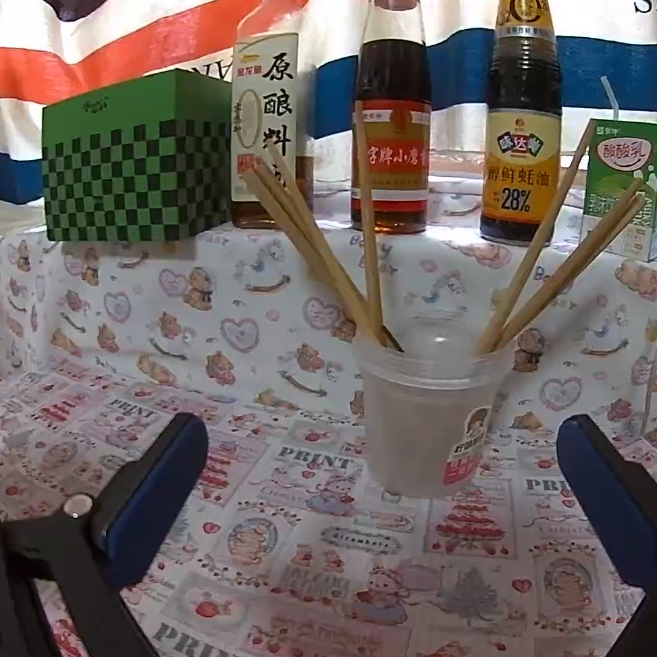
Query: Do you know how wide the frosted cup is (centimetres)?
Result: 7.6 cm wide.
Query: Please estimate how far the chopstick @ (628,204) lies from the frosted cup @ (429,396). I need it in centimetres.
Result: roughly 14.6 cm
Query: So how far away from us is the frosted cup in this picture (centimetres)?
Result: I'd estimate 20.8 cm.
